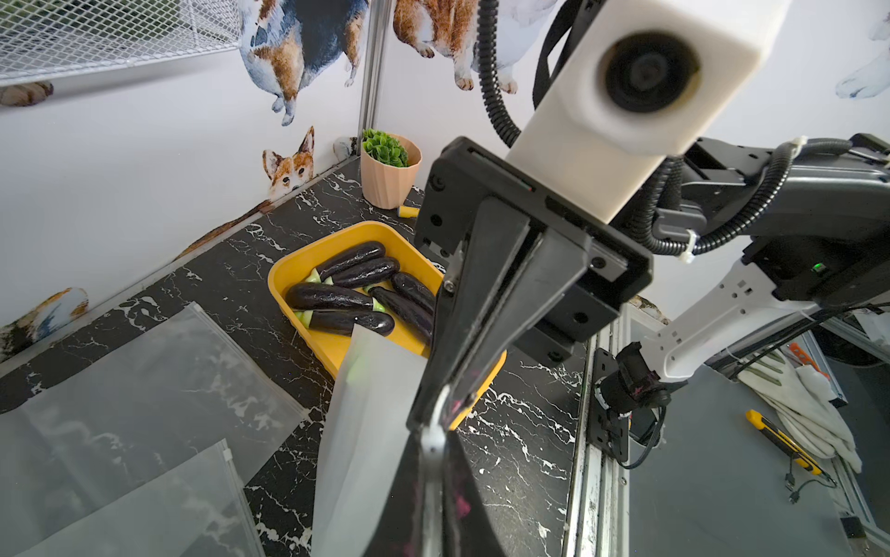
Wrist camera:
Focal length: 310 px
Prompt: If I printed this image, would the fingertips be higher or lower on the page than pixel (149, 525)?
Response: Higher

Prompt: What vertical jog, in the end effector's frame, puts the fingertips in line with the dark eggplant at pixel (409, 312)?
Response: Down: 211 millimeters

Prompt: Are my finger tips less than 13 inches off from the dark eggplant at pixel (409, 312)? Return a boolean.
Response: False

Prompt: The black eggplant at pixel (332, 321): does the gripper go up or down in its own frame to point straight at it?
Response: Down

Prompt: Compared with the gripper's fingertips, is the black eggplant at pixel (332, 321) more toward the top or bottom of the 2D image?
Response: Top

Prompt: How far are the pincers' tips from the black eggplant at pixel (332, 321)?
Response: 425 millimeters

